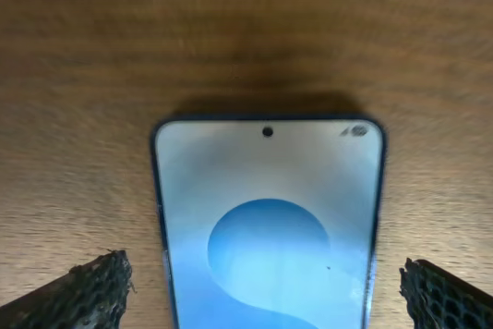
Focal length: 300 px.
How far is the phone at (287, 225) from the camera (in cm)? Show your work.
True size ≈ 7.6 cm
Edge pixels: (161, 225), (377, 225)
Apparent size = 377 - 161 = 216 px
Distance = focal length * true size / apparent size = 300 * 7.6 / 216 = 10.6 cm
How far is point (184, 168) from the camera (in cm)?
9.8
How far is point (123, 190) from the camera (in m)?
0.110
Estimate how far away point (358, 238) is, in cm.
10.6
